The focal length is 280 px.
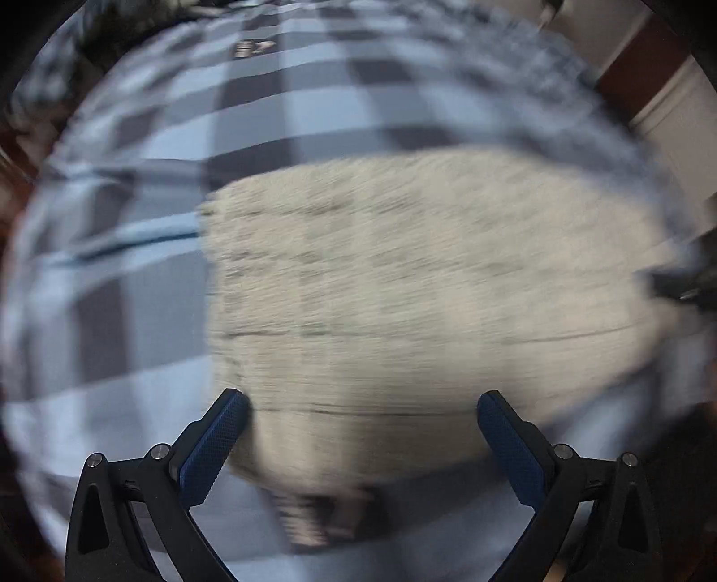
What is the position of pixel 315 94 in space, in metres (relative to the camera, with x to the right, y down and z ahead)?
(-0.050, -0.222, 0.217)

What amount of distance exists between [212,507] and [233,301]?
143 millimetres

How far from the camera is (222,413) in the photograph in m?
0.091

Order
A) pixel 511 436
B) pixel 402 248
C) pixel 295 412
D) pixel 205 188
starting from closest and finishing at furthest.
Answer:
pixel 511 436 < pixel 295 412 < pixel 402 248 < pixel 205 188

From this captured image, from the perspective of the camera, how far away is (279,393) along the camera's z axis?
0.394ft

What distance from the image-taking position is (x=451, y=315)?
0.441ft

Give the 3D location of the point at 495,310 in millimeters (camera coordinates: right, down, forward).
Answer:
(71, 0, 137)

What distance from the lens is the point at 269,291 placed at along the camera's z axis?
0.132m

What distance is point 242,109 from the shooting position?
0.203 meters

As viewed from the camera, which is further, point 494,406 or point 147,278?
point 147,278

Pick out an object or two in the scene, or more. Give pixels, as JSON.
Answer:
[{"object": "pale wall", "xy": [672, 130]}, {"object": "red-brown panel", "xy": [641, 67]}, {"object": "checked bedcover", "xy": [134, 188]}]

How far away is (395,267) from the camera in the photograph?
0.138 meters

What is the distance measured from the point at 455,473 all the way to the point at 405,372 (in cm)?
9.1

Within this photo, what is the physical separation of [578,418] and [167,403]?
0.315 m

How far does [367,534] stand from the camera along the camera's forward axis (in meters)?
0.138

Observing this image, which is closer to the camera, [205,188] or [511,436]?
[511,436]

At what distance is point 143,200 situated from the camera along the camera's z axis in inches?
6.56

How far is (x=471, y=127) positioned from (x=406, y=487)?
0.328 metres
